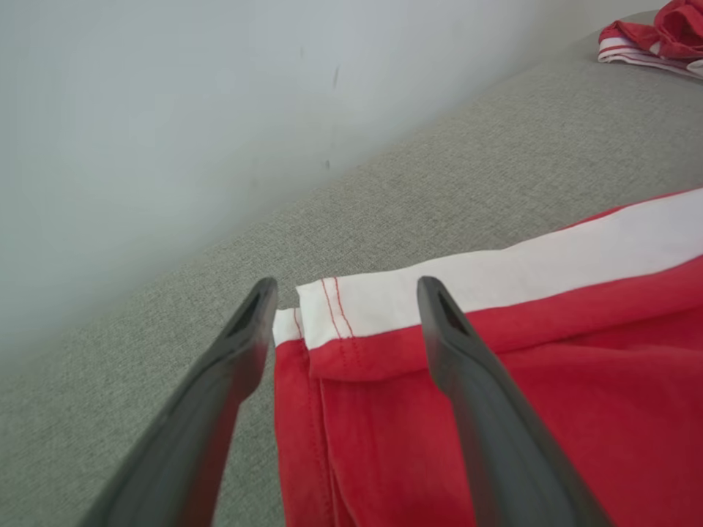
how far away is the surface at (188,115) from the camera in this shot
around 283 mm
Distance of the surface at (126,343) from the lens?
around 154 mm
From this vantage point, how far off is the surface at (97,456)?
around 120 mm
